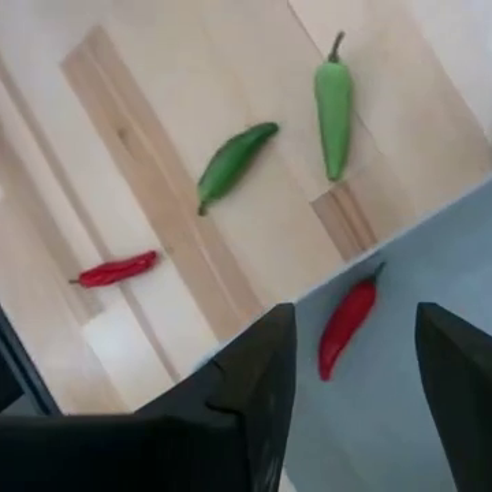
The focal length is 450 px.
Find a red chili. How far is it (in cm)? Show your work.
Location: (358, 301)
Edges: (318, 367), (379, 265)
Apparent size = √((379 − 318)² + (367 − 265)²) = 119 px
Actual size ≈ 5.9 cm
Depth = focal length × actual size / apparent size = 450 × 5.9 / 119 = 22.3 cm
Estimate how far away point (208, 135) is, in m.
0.238
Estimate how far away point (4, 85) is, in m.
0.275
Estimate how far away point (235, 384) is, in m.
0.066
